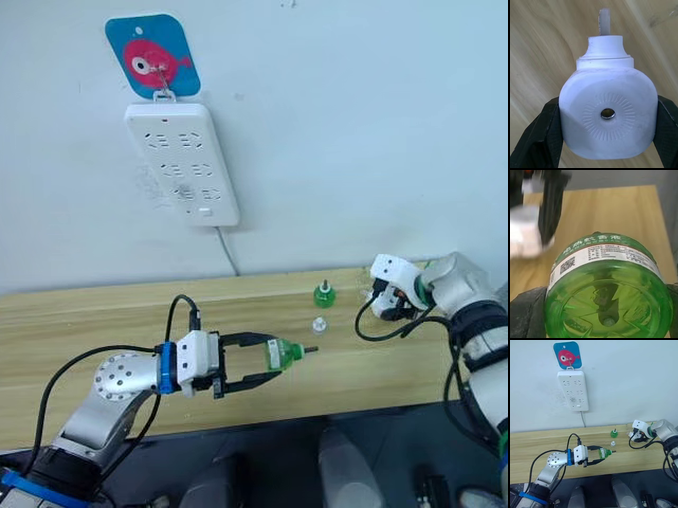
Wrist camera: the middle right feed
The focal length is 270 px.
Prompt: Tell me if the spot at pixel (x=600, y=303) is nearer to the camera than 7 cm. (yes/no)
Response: no

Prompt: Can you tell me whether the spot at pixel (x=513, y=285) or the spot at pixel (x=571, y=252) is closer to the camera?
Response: The spot at pixel (x=571, y=252), it seems.

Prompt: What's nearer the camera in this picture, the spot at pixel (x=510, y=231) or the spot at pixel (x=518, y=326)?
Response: The spot at pixel (x=518, y=326) is the nearer one.

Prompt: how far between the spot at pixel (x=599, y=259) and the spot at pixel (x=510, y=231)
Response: Best guess: 24.2 cm.

